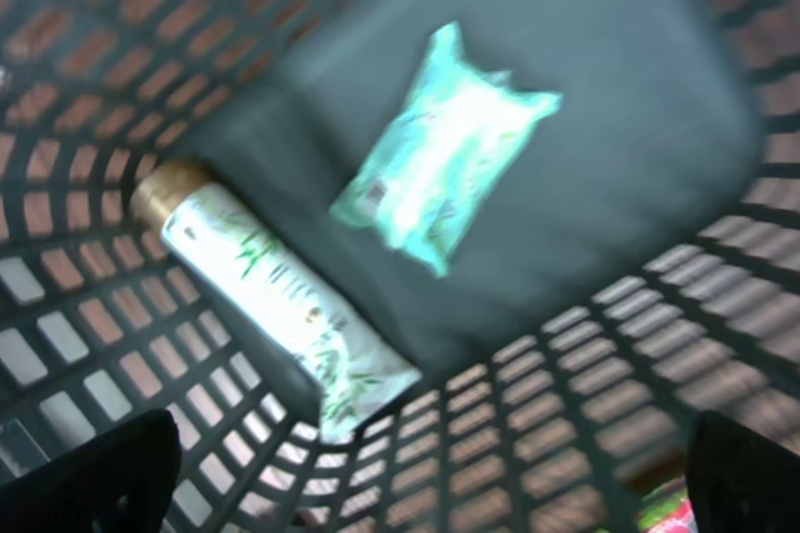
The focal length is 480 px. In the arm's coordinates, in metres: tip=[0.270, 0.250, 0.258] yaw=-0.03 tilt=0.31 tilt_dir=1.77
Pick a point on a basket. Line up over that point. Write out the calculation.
Basket: pixel (701, 296)
Going straight down, the gripper lands at: (449, 265)
Gap right in the picture ≈ 0.126 m
Gap up in the picture ≈ 0.000 m
Picture right, in the arm's axes = (cos(yaw), sin(yaw)) = (cos(-0.03), sin(-0.03)) = (1.000, -0.030)
Picture up, in the arm's axes = (-sin(yaw), cos(yaw)) = (0.030, 1.000)
Move = gap right · picture right + gap up · picture up = 0.126 · (1.000, -0.030) + 0.000 · (0.030, 1.000) = (0.126, -0.004) m
Target = tip + move = (0.270, 0.250) + (0.126, -0.004) = (0.396, 0.246) m
Length of the move = √(0.126² + (-0.004)²) = 0.126 m
Lined up before moving (within 0.02 m)? 0.126 ≥ 0.02, so no
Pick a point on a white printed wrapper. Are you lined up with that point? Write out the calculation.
White printed wrapper: pixel (214, 234)
Going straight down, the gripper lands at: (449, 265)
Gap right in the picture ≈ -0.142 m
Gap up in the picture ≈ 0.022 m
Picture right, in the arm's axes = (cos(yaw), sin(yaw)) = (cos(-0.03), sin(-0.03)) = (1.000, -0.030)
Picture up, in the arm's axes = (-sin(yaw), cos(yaw)) = (0.030, 1.000)
Move = gap right · picture right + gap up · picture up = -0.142 · (1.000, -0.030) + 0.022 · (0.030, 1.000) = (-0.141, 0.026) m
Target = tip + move = (0.270, 0.250) + (-0.141, 0.026) = (0.129, 0.276) m
Length of the move = √((-0.141)² + 0.026²) = 0.143 m
Lined up (within 0.02 m)? 0.143 ≥ 0.02, so no
